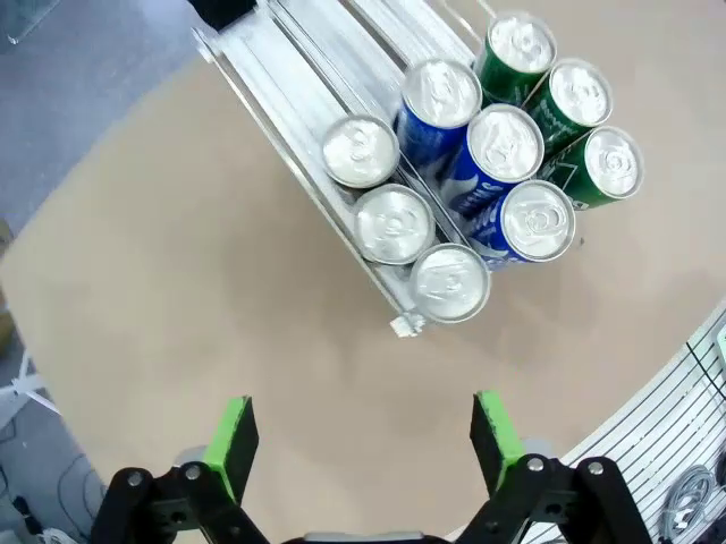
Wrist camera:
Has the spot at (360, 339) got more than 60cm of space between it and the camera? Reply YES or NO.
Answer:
NO
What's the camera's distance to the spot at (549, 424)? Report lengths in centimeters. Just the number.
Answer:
38.2
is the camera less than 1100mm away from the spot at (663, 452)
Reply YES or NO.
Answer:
YES
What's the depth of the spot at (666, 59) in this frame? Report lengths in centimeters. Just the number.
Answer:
37.1
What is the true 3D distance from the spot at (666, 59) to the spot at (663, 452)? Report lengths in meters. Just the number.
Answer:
0.601
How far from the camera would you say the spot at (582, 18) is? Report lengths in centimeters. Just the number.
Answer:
37.4
